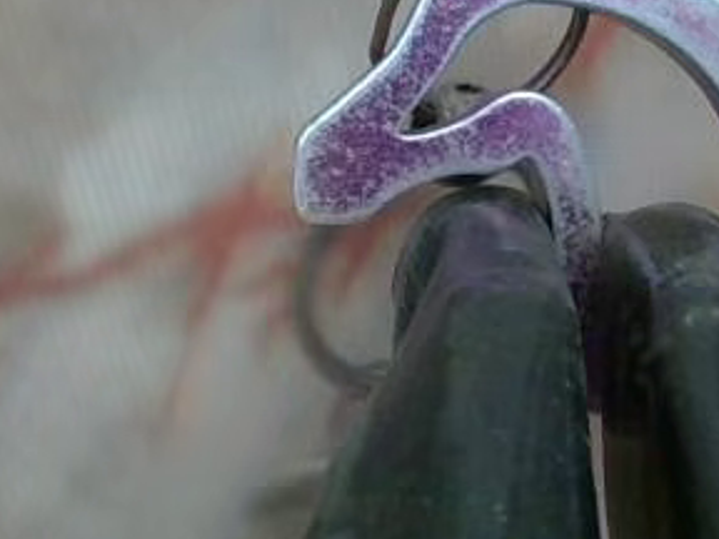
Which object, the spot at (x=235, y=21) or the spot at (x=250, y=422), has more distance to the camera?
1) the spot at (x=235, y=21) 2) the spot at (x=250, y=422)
2)
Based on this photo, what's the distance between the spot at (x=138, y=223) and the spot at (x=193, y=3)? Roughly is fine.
1 inch.
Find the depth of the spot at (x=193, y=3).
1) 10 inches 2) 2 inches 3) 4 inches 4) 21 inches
3)
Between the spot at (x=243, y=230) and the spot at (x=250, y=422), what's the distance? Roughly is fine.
1 inch.
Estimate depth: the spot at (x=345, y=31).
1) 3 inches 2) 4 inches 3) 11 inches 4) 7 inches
2)
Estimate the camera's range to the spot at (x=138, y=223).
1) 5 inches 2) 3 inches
1)
